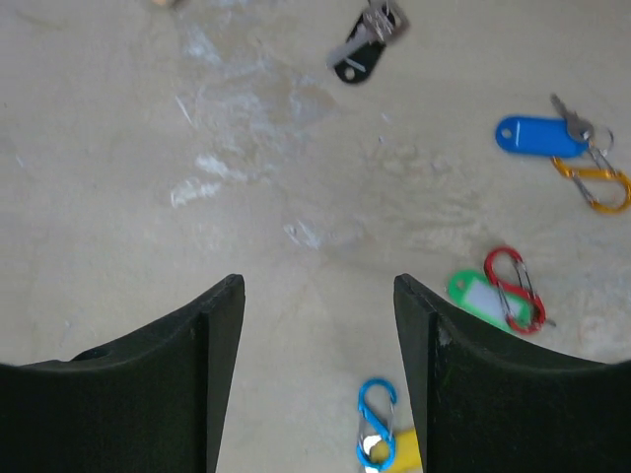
If you cut the photo in half but wanted to keep the red clip located at (523, 291), which half would you throw away, right or left?
Answer:
left
The green tag located at (469, 290) should sit in the middle of the final image. Adding canvas is not allowed, only trimming: which side, right or left?
Answer:
left
If the gripper drifted off the red clip located at (523, 291) and ended up over the small blue clip located at (385, 431), which way did it drift, left or right?
Answer:
left
If the small blue clip located at (385, 431) were shoved sideways into the blue-tagged key located at (523, 135), which side of the small blue clip located at (385, 431) would take the hit, left or right, as the camera sees it?
Answer:
right
